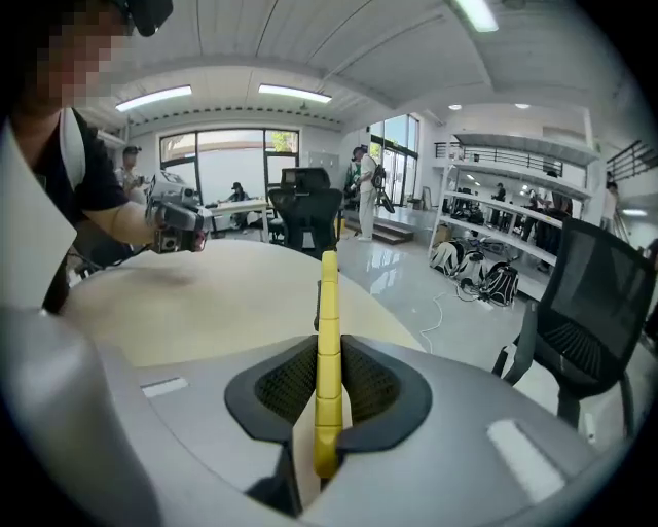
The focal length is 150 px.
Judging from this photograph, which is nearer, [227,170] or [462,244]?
[462,244]

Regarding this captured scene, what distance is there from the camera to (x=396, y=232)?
2.89 metres

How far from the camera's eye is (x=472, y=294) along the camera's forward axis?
132.9 cm

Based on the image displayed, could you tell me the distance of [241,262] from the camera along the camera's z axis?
0.34 metres

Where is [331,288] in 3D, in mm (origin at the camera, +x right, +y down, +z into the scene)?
(1, 20, 108)

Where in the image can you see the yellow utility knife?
[327,330]

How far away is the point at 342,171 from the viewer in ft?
14.44

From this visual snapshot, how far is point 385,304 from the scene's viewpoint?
4.280 feet

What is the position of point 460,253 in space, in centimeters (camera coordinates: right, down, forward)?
(160.7, -8.5, 160.4)

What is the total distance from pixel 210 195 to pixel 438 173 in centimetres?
856.2

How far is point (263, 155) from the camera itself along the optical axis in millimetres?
3396

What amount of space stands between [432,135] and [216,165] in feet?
25.83

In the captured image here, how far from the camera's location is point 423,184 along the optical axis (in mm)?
5623

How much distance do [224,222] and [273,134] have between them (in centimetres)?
260.6

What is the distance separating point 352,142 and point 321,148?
43.40 inches

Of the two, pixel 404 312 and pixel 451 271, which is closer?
pixel 404 312

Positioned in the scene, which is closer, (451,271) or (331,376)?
(331,376)

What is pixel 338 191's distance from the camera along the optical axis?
3.334ft
